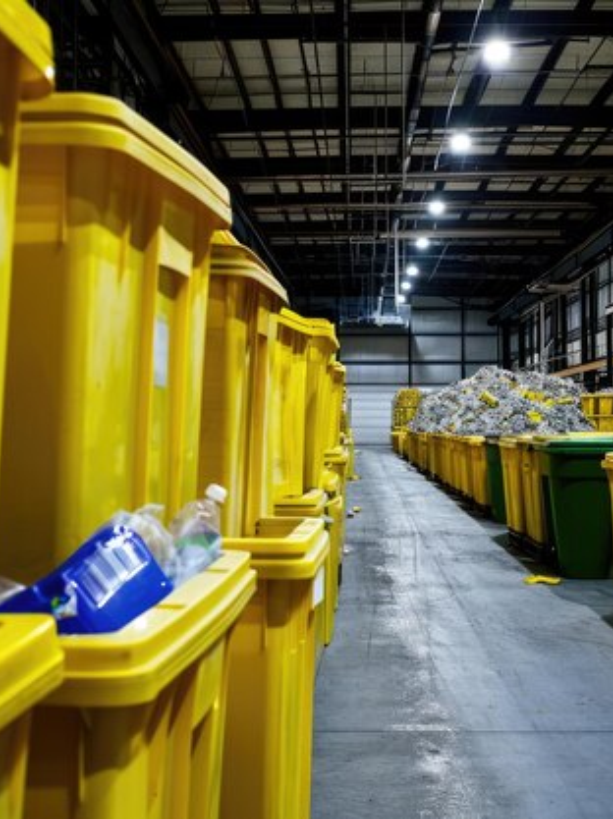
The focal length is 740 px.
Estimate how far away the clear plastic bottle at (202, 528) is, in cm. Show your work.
Endpoints: (220, 485), (176, 586)
Actual size ≈ 20.3 cm
Size in the image = √((220 − 176)² + (586 − 485)²) = 110 px
Depth = focal length × actual size ÷ size in the image = 740 × 20.3 ÷ 110 = 136.6 cm
